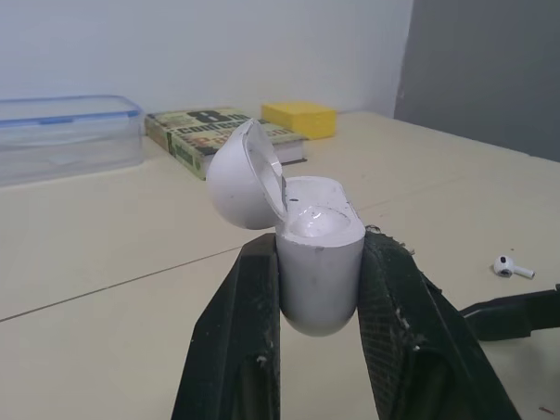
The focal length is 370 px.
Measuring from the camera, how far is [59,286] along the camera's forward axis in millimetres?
264

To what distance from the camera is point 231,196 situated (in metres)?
0.078

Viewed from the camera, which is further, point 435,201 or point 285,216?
point 435,201

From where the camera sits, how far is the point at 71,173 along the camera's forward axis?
44.8 cm

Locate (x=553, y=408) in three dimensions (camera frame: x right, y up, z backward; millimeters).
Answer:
(144, -104, -186)

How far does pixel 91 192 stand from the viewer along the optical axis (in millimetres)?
413

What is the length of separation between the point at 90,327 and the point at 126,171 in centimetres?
28.1

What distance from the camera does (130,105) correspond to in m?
0.493

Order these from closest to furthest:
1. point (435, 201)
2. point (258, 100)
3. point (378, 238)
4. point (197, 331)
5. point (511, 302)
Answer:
point (197, 331), point (378, 238), point (511, 302), point (435, 201), point (258, 100)

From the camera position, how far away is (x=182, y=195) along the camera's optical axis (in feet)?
1.353

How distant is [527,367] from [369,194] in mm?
251

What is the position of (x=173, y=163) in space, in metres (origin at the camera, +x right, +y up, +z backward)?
(-0.144, 0.063, -0.500)

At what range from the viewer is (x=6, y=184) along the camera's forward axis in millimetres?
414

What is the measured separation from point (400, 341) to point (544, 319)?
198 millimetres

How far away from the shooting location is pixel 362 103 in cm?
87.7

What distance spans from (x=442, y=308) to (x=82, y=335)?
0.227m

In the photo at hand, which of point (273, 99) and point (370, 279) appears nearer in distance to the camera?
point (370, 279)

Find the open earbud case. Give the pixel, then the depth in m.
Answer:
[313, 273], 0.077 m
